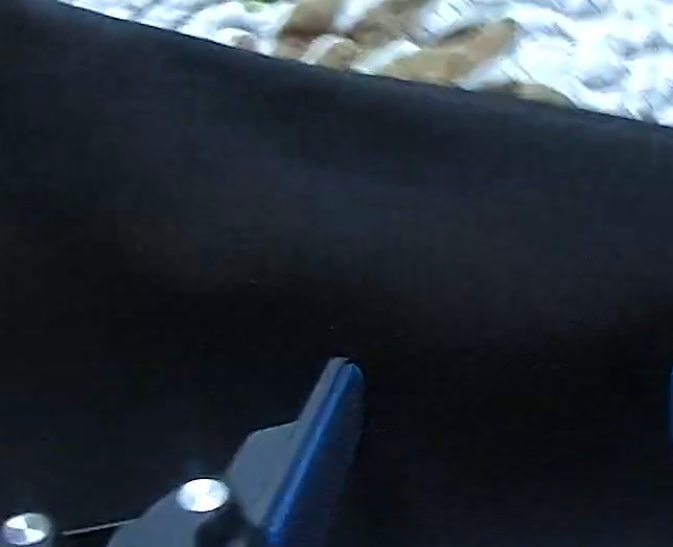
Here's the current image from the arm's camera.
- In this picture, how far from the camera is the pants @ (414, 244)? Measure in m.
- 0.133 meters
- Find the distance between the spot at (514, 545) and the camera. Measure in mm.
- 112 millimeters
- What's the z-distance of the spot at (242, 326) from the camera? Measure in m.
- 0.138 meters
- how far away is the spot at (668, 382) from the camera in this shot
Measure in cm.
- 11.4 centimeters
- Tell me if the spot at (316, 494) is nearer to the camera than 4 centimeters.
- no
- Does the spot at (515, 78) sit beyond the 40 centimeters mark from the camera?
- no
